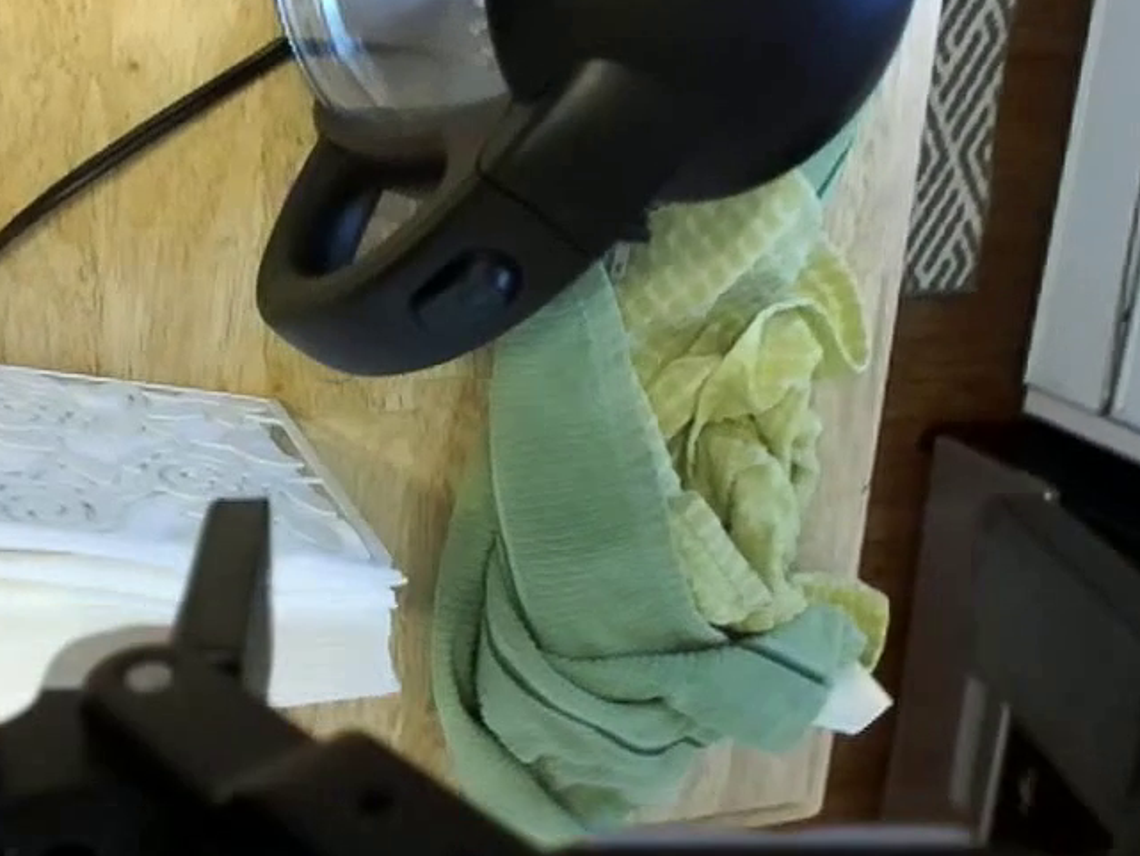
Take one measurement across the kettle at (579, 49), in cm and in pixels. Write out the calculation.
Actual span ~ 17.4 cm
Endpoints: (292, 49), (893, 49)
Apparent span = 893 - 292 = 601 px
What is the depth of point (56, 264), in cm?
48.4
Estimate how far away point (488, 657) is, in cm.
54.7
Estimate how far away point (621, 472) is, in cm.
51.0
